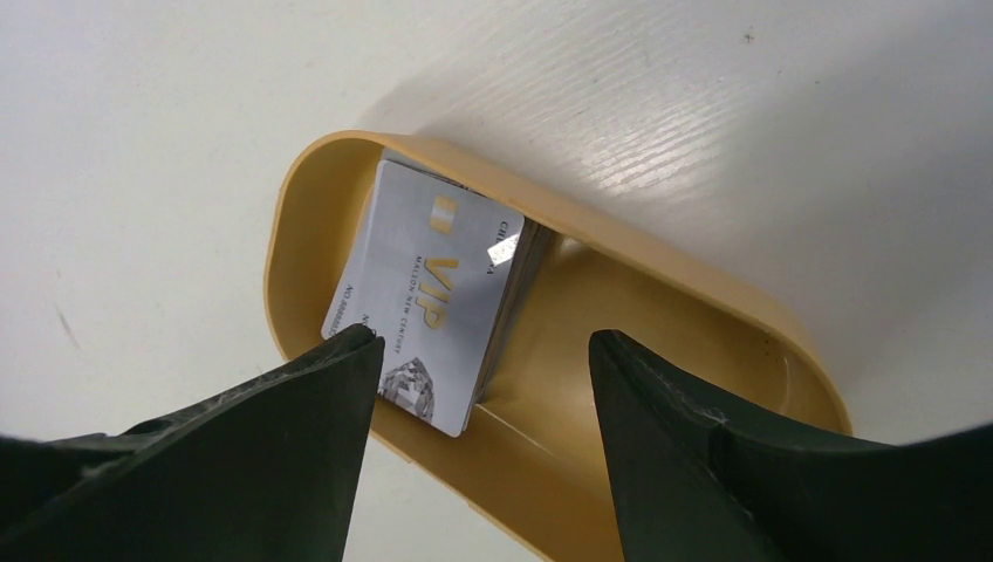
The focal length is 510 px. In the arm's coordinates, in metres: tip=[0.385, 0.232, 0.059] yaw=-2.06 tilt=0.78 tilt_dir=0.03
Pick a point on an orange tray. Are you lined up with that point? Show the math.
Orange tray: at (522, 465)
Spot straight below the gripper: (533, 308)
Offset right in the image ≈ 0.000 m
Offset up in the image ≈ -0.061 m
Image right, in the arm's axes = (cos(yaw), sin(yaw)) = (cos(-2.06), sin(-2.06)) = (-0.470, -0.883)
Image up, in the arm's axes = (-sin(yaw), cos(yaw)) = (0.883, -0.470)
Move = offset right * image right + offset up * image up = 0.000 * (-0.470, -0.883) + (-0.061) * (0.883, -0.470) = (-0.054, 0.029) m
New position = tip + move = (0.385, 0.232) + (-0.054, 0.029) = (0.331, 0.261) m
Length of the move = sqrt((-0.054)^2 + 0.029^2) = 0.061 m
Lined up (within 0.02 m)? 0.061 >= 0.02, so no
